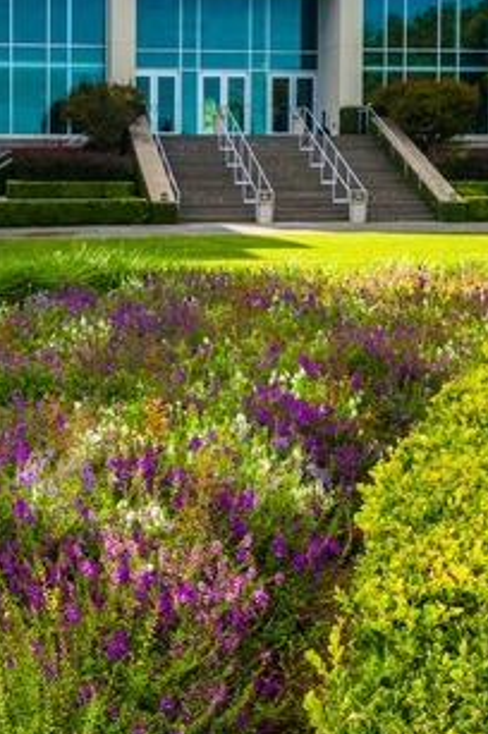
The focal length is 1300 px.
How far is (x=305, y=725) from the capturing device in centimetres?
343

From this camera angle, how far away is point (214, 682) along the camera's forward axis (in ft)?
9.82

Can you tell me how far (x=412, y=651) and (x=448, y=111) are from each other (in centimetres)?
3966

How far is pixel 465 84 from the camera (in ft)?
136

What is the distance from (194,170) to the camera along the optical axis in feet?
126

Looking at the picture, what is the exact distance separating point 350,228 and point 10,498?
26567 mm

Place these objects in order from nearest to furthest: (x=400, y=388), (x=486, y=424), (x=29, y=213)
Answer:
1. (x=486, y=424)
2. (x=400, y=388)
3. (x=29, y=213)

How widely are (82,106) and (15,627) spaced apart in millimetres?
37484

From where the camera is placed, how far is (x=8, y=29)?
43871 millimetres

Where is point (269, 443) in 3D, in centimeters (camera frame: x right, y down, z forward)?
(10, 29, 494)

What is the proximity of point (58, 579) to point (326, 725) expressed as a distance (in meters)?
1.43

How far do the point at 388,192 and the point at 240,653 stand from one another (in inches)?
1325

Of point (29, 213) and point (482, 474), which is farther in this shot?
point (29, 213)

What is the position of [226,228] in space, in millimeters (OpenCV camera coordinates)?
(-396, -3059, 28689)

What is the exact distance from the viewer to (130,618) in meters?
3.18

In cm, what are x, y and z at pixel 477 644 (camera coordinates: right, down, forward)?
(37, 45, 208)

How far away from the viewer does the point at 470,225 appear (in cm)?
3092

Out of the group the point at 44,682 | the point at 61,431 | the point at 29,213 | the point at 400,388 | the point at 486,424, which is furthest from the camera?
the point at 29,213

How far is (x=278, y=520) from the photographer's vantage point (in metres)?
4.19

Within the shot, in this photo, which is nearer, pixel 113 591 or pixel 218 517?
pixel 113 591

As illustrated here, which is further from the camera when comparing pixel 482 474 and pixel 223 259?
pixel 223 259

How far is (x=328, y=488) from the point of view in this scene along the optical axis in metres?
4.85

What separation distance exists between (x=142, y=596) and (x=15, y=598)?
16.9 inches
